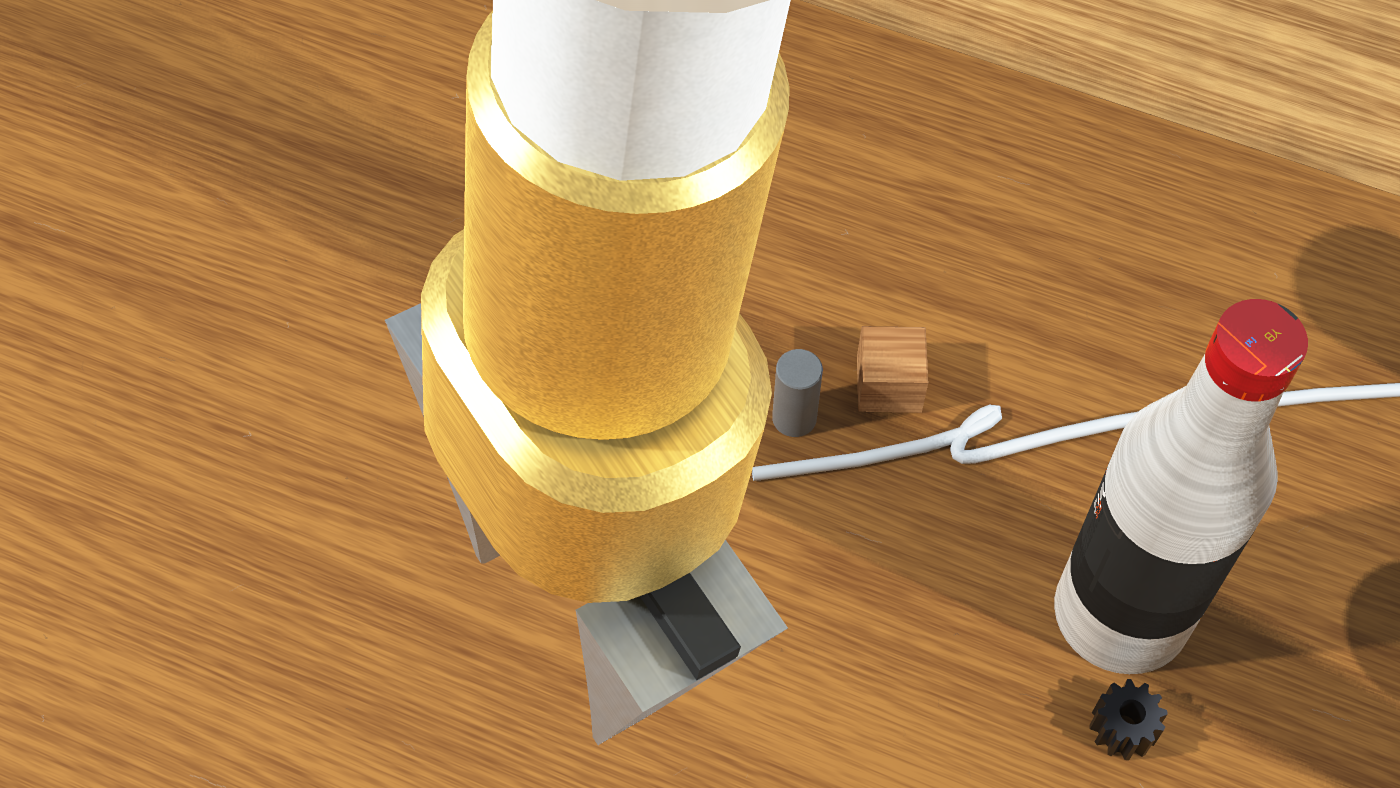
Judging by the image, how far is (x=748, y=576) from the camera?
373mm

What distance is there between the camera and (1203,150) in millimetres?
953

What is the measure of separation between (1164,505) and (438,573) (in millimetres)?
322

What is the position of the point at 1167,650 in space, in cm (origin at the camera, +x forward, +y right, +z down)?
(79.8, 19.7, 10.8)

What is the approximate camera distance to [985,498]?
0.86 meters

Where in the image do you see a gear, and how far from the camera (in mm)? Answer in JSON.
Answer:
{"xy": [1132, 708], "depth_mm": 798}

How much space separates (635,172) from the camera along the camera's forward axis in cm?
26.3

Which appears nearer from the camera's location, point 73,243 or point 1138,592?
point 1138,592

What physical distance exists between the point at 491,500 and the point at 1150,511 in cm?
40.9

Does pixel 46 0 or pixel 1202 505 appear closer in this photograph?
pixel 1202 505

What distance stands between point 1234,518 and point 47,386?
536 mm

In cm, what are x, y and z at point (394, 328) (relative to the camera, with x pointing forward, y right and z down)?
(39.2, -6.3, -1.4)

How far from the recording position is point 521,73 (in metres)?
0.26

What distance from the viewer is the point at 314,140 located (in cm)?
95.3

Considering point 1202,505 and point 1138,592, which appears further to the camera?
point 1138,592

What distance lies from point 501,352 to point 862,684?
0.53 m

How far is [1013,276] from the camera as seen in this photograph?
916mm

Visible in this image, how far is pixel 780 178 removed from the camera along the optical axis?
0.94 meters
